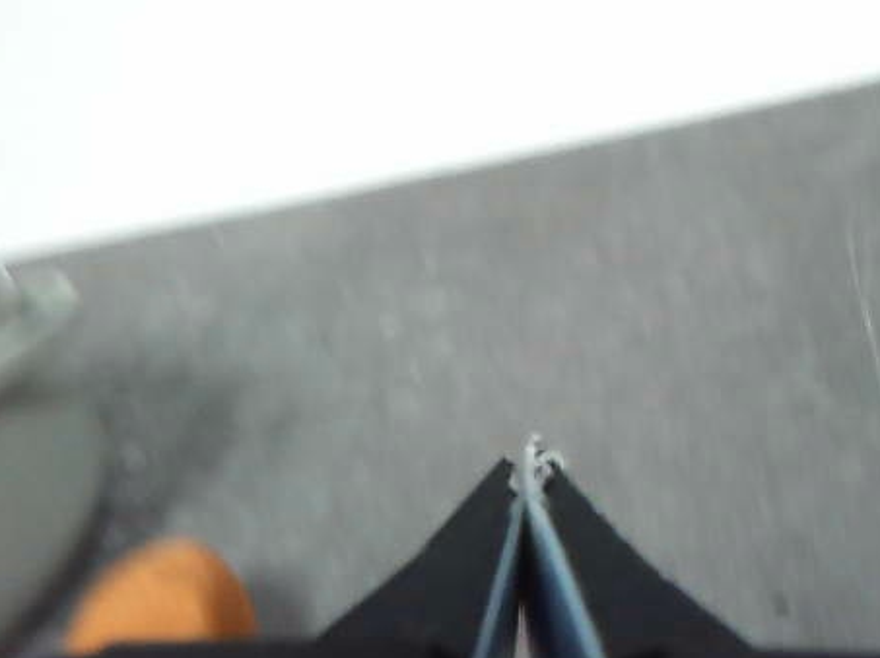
Would moving the gripper 300 mm in its pointing direction leave it still before the potato at (162, 598)?
1. No
2. Yes
Answer:
1
How far do I need to slide sideways to line up with the potato at (162, 598)?
1. left: 124 mm
2. right: 124 mm
Answer:
1
For alignment with the potato at (162, 598), how much vertical motion in the tool frame does the gripper need?
1. up: 126 mm
2. down: 126 mm
Answer:
2
